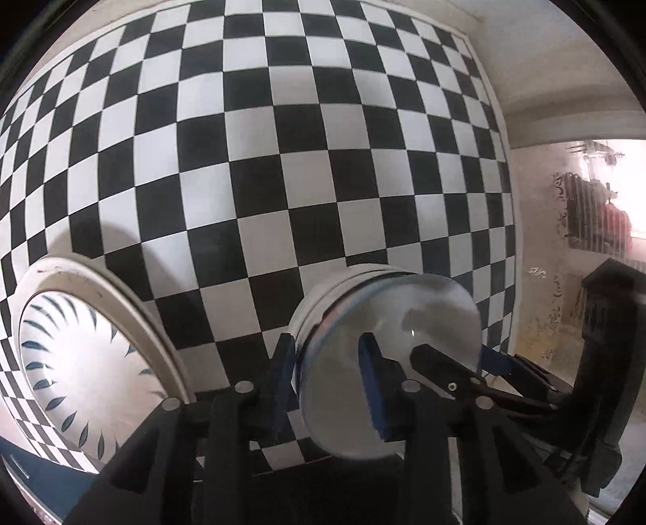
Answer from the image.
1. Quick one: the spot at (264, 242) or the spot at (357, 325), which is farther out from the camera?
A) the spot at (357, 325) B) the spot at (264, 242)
B
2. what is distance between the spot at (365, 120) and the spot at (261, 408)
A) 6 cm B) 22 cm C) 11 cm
B
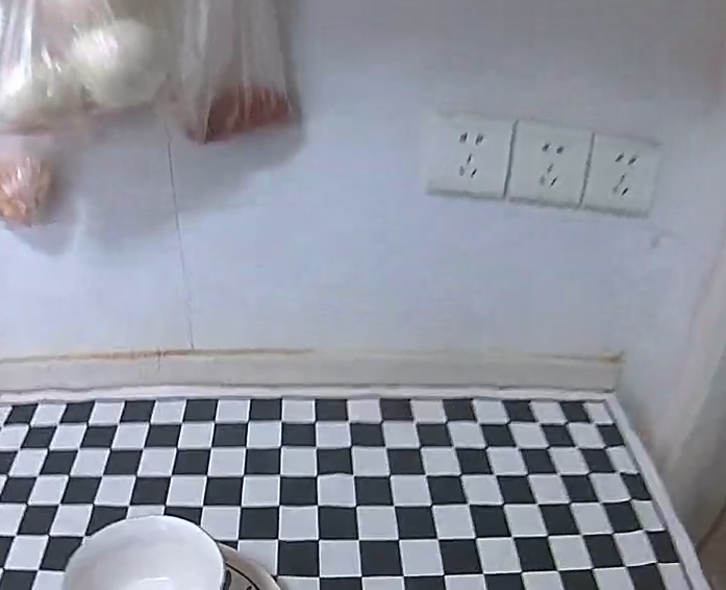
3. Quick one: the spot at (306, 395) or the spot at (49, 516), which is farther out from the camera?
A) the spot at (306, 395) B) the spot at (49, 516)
A
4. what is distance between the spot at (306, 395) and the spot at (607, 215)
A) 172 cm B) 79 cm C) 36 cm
C
